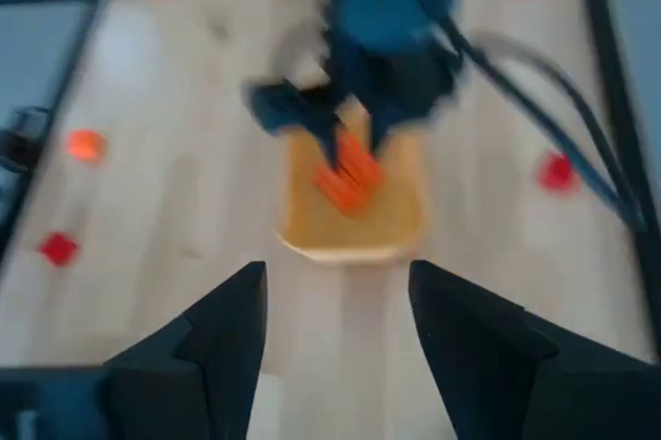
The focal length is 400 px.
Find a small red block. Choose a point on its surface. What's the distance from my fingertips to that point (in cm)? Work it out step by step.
Where the fingertips would meet: at (336, 282), depth ≈ 10.9 cm
Small red block: at (59, 247), depth ≈ 48.6 cm
Ahead = object depth − fingertip depth = 48.6 − 10.9 = 37.7 cm
Right of the fingertips ≈ -30.5 cm
Down from the fingertips ≈ 2.3 cm
Straight-line distance = √(ahead² + right² + down²) = √(37.7² + (-30.5)² + 2.3²) = 48.5 cm
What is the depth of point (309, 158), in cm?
49.1
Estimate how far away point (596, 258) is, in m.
0.406
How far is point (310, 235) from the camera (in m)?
0.456
